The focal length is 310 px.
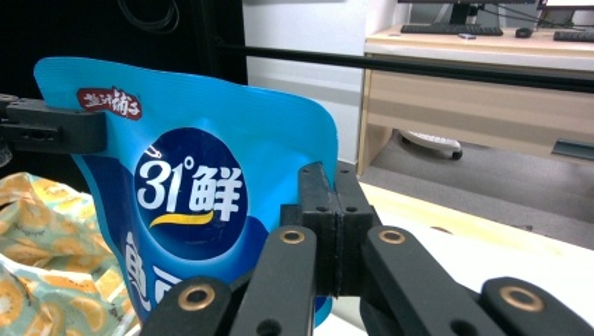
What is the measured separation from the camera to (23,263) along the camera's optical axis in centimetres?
39.2

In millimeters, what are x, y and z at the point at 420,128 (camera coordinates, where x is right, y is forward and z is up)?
(594, 1446, 190)

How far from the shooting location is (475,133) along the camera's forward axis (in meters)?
1.33

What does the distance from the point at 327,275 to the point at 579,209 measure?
1.90 m

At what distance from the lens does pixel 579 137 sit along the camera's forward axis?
113.8 centimetres

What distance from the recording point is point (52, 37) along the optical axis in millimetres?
1099

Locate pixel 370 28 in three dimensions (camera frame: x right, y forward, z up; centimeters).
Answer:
(33.9, 138.5, 63.7)

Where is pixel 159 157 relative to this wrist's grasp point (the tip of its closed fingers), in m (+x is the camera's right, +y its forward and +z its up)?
(-0.083, 0.053, 0.012)

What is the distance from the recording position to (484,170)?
173.7cm

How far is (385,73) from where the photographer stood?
4.665ft

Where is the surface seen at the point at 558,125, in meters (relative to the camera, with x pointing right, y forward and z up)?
(1.003, 1.156, 0.163)

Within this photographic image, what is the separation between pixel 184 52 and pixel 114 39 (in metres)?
0.33

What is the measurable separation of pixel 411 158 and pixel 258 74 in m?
1.05

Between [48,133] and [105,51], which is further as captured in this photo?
[105,51]

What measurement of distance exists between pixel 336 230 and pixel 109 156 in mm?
155

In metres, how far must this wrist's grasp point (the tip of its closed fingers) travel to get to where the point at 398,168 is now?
1.77

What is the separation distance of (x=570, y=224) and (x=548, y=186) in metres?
0.31

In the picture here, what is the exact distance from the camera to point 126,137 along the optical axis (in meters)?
0.17

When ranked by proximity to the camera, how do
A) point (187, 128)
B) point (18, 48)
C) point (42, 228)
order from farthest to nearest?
point (18, 48) > point (42, 228) > point (187, 128)

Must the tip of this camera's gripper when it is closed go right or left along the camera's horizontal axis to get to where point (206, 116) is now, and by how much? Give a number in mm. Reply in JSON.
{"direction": "left", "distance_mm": 51}

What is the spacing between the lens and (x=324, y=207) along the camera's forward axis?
0.263 feet

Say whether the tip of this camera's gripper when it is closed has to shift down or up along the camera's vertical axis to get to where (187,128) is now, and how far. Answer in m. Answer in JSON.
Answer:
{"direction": "up", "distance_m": 0.027}

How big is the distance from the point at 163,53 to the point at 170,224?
149.9cm

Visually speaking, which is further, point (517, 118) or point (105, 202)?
point (517, 118)

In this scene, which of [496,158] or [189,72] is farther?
[496,158]

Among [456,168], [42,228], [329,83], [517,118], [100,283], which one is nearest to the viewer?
[100,283]

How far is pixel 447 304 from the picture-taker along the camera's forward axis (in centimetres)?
5.0
